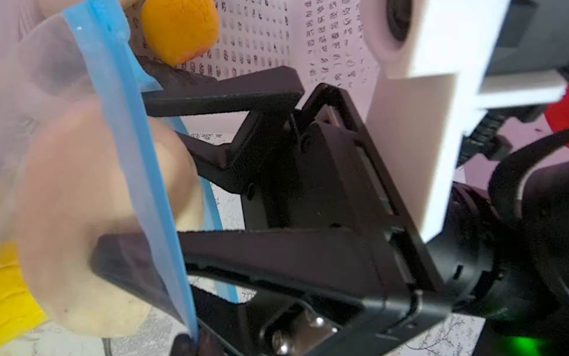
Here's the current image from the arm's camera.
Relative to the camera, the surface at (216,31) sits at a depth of 312 millimetres.
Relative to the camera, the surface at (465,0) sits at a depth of 94 millimetres.
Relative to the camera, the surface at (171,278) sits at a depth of 103 millimetres.
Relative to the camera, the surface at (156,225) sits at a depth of 103 millimetres.
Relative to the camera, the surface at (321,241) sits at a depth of 125 millimetres.
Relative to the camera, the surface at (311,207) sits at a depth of 158 millimetres.
